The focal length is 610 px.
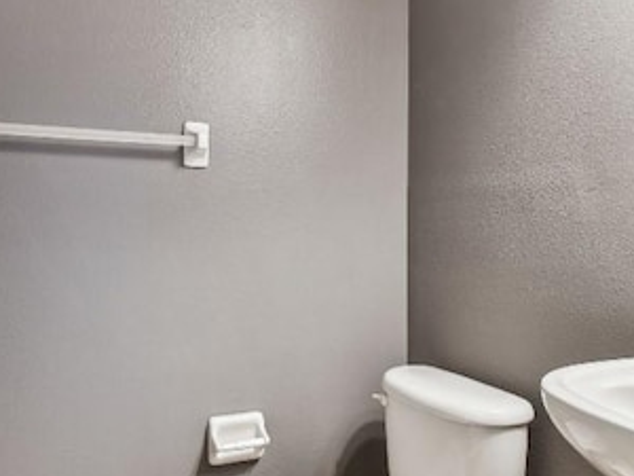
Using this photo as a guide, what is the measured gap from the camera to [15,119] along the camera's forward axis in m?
1.40

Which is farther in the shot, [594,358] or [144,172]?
[144,172]

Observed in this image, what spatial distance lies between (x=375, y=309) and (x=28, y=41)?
3.79 ft

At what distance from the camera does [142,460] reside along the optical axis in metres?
1.53

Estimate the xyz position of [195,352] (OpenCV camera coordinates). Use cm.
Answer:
(-32, 30, 158)

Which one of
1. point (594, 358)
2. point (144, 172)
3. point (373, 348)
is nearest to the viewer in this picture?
point (594, 358)

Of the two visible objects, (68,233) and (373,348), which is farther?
(373,348)

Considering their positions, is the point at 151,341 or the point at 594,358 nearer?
the point at 594,358

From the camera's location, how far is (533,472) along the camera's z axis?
1410mm

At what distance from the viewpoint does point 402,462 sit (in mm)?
1462

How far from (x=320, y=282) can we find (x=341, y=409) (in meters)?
0.37

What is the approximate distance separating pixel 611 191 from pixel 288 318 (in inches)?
34.1

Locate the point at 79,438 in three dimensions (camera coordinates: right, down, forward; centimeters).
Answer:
(-58, 49, 147)

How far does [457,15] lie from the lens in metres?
1.65

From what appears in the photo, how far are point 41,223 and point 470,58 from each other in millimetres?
1150

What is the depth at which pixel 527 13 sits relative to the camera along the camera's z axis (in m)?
1.43

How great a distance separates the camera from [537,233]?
1.40m

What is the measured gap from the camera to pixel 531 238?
4.65ft

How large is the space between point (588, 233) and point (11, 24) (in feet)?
4.48

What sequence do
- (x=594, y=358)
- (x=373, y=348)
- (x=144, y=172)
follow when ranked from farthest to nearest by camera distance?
(x=373, y=348), (x=144, y=172), (x=594, y=358)

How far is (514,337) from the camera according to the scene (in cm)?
146

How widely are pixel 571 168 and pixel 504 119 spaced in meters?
0.24

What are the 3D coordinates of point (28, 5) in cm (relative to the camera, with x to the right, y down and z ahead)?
(-68, -55, 141)
